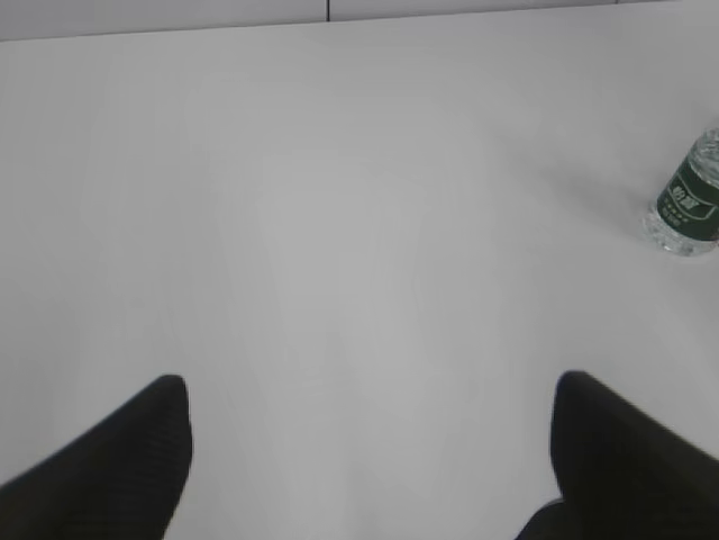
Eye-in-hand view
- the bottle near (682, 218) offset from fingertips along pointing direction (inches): 11.3
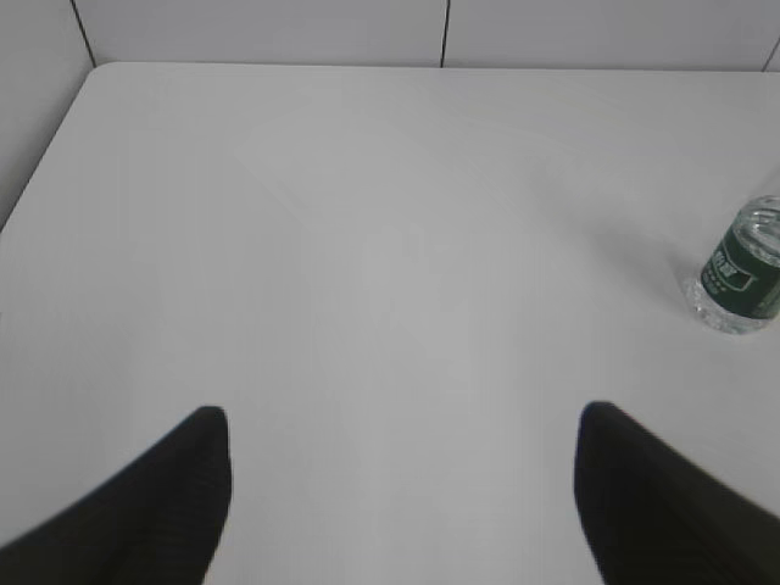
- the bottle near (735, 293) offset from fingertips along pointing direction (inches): 11.0
